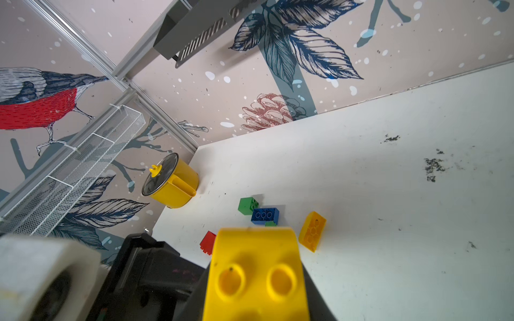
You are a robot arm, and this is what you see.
Q1. Tell me if the blue brick located at (263,215) is further right than the fingers.
A1. Yes.

Q2. What forward advance puts the fingertips level with the blue brick located at (263,215)? Use centimeters.
A2. 26.6 cm.

Q3. Estimate how far from the lens the small red lego brick located at (207,242) is. Use centimeters.
A3. 45.8 cm.

Q4. Horizontal alignment with the small red lego brick located at (207,242) requires moving which way, left or right?
A4. Left.

